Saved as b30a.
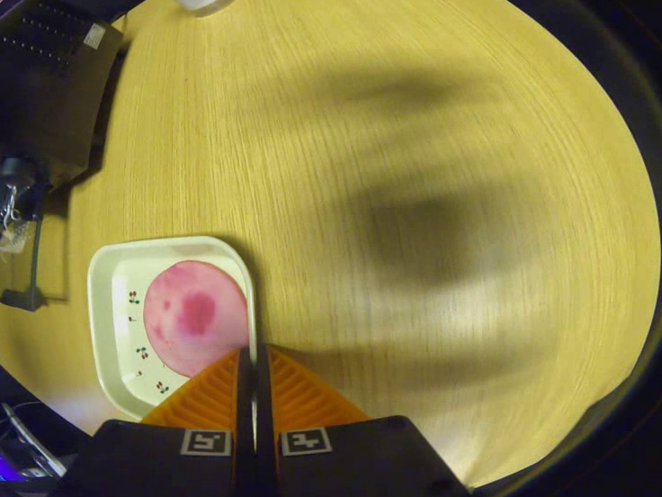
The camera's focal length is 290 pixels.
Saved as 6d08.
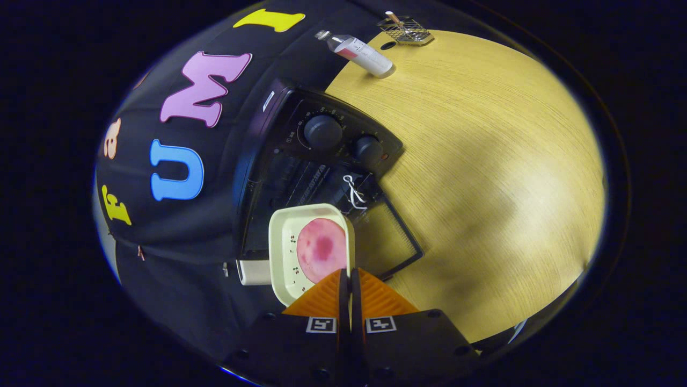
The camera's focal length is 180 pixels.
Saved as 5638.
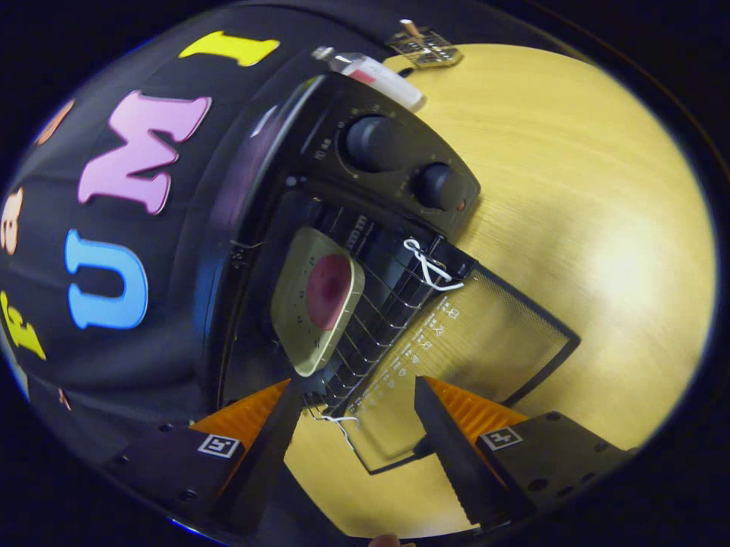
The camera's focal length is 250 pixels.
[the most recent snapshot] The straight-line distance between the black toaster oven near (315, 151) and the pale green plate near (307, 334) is two hundred one millimetres.
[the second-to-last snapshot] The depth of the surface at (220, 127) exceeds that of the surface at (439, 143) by two hundred eighty millimetres.
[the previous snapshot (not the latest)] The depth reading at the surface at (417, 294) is two hundred two millimetres.
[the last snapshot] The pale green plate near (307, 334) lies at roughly two hundred forty-six millimetres from the camera.
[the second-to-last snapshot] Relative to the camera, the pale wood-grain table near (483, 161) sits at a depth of one hundred sixty-two millimetres.
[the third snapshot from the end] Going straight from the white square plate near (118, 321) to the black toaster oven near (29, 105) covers two hundred twenty millimetres.
